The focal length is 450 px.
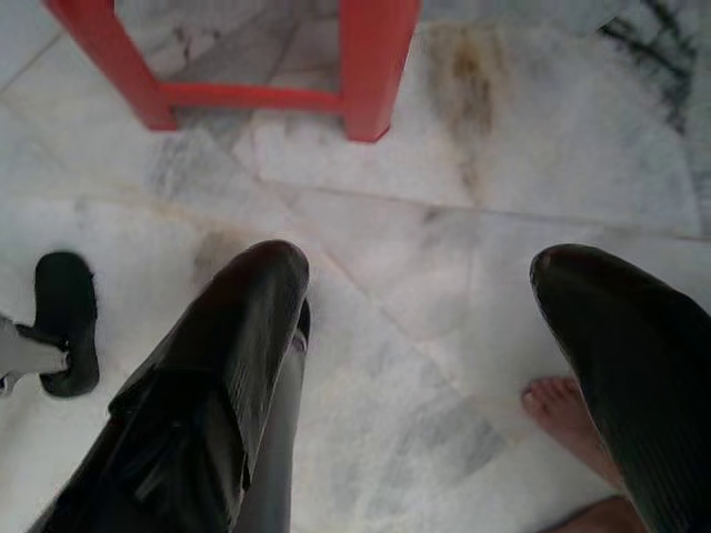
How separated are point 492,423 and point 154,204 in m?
0.583

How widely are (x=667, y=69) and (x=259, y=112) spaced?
60.3cm

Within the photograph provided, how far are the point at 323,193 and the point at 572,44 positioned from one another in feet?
1.379

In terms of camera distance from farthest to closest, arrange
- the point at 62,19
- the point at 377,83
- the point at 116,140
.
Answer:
the point at 116,140 > the point at 377,83 > the point at 62,19

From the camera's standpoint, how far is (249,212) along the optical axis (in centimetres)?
62.6

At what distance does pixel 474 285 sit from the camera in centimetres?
66.1

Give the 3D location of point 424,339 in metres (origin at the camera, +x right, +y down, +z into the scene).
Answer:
(0.103, 0.112, 0.660)

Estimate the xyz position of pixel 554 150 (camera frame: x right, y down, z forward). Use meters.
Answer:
(0.295, -0.165, 0.658)

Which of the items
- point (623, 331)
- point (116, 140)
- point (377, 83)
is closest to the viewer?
point (623, 331)

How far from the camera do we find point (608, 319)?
0.079 meters

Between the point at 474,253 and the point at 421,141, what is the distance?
0.179 metres

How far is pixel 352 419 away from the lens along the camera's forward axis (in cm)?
66.1

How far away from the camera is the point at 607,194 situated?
673 millimetres

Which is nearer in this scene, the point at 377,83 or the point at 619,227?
the point at 377,83

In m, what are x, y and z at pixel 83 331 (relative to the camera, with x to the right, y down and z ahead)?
(-0.353, 0.089, 0.586)

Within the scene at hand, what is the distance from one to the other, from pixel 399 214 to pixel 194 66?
13.49 inches

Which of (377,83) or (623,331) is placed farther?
(377,83)

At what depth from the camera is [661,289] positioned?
7.6 cm

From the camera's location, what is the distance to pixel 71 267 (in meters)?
0.596

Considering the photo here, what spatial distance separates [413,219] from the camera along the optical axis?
2.115 ft

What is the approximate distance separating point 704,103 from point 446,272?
0.471m

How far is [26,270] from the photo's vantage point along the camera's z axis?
1.983 ft

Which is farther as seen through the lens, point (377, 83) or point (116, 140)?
point (116, 140)
